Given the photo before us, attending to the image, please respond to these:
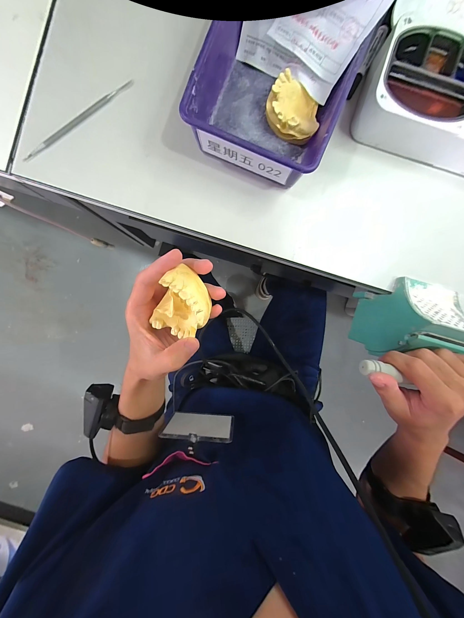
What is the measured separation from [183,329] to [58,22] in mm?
431

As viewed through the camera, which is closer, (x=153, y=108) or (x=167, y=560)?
(x=167, y=560)

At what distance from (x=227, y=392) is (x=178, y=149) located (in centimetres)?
40.3

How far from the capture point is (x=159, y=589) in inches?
6.37

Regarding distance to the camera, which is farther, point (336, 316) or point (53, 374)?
point (53, 374)

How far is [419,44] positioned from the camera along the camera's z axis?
25.0cm

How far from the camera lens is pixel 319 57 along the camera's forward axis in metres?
0.252

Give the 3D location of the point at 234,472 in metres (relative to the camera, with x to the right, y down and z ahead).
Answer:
(0.003, 0.185, 0.252)

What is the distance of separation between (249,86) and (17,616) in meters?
0.545

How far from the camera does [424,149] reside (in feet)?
0.915

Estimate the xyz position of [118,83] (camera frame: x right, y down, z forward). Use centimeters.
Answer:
(-14.7, -29.1, 28.8)

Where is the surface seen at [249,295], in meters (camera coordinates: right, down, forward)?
(0.091, -0.069, 1.162)

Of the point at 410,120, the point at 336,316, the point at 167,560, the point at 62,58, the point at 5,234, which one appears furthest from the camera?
the point at 5,234

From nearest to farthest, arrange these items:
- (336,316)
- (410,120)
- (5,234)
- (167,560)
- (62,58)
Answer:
(167,560) → (410,120) → (62,58) → (336,316) → (5,234)

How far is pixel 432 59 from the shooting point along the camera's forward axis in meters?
0.263

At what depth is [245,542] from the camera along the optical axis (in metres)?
0.187

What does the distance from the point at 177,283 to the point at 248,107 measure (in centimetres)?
26.8

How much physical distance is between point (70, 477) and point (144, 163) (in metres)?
0.416

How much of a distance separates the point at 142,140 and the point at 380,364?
0.396 m

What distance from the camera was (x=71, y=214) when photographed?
105.6cm

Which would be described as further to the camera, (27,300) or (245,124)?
(27,300)

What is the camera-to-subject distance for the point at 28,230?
106.6 cm

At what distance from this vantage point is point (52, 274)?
43.76 inches
